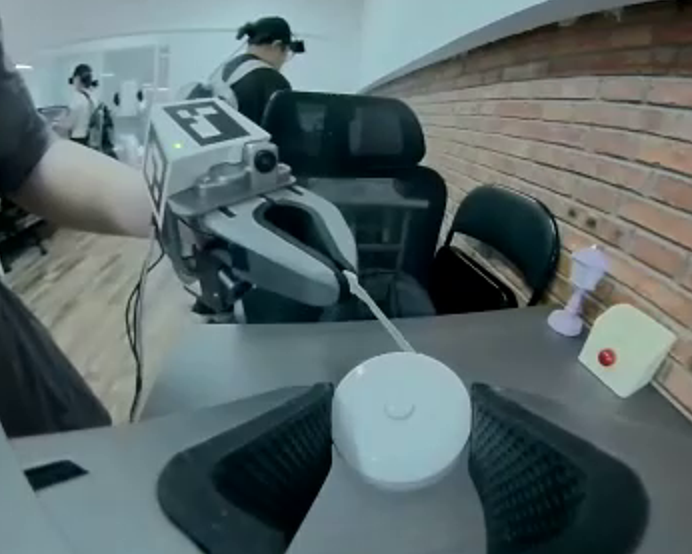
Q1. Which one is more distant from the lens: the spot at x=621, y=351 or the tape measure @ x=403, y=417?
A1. spot at x=621, y=351

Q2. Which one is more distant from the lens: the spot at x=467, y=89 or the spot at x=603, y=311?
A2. spot at x=467, y=89

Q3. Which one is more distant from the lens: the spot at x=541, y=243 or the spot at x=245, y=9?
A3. spot at x=245, y=9

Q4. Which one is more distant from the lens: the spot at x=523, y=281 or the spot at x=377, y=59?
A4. spot at x=377, y=59

